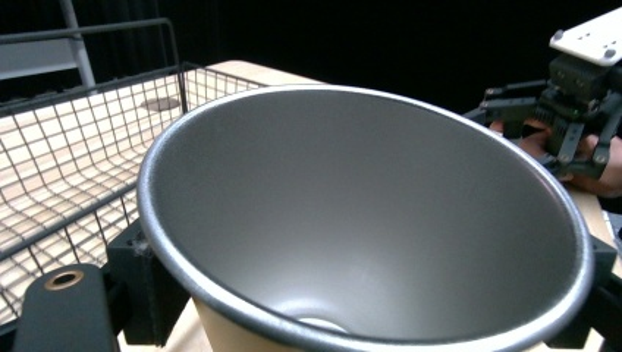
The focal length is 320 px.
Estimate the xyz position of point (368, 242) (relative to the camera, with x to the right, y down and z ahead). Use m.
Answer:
(0.020, 0.023, 0.111)

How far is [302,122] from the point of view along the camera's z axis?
96mm

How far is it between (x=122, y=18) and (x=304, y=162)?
248.6 centimetres

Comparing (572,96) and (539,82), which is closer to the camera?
(572,96)

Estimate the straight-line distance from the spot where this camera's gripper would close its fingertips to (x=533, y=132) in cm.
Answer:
33.4

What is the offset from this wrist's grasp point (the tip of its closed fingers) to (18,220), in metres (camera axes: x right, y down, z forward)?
(-0.227, 0.026, 0.121)

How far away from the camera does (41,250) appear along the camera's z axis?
211 millimetres

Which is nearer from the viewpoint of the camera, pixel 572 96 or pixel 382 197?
pixel 382 197

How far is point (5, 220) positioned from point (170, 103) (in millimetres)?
248

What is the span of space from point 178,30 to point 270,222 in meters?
1.456

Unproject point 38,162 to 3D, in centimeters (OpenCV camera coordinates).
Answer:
(-25.7, -1.3, 29.8)

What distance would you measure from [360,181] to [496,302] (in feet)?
0.165

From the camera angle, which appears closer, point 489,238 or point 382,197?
point 489,238

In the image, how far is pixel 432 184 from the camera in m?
0.092

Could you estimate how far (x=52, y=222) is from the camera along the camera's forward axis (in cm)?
23.6

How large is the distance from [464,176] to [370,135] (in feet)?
0.096

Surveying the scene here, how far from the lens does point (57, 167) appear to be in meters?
0.272

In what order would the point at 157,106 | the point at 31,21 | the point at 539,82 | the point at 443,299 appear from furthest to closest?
1. the point at 31,21
2. the point at 157,106
3. the point at 539,82
4. the point at 443,299

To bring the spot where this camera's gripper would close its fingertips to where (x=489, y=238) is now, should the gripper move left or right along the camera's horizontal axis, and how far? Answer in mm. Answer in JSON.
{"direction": "right", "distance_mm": 34}

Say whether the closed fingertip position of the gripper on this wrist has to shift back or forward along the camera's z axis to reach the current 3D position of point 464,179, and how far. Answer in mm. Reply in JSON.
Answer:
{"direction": "back", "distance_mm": 29}

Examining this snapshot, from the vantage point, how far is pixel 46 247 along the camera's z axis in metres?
0.216

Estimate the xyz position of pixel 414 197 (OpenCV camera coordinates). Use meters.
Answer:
(0.031, 0.006, 0.097)

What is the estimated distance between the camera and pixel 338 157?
102 mm

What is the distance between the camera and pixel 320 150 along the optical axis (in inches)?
3.98

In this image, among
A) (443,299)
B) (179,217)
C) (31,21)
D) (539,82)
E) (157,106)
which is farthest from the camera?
(31,21)

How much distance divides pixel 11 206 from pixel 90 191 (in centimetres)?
5.2

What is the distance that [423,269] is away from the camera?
0.097 meters
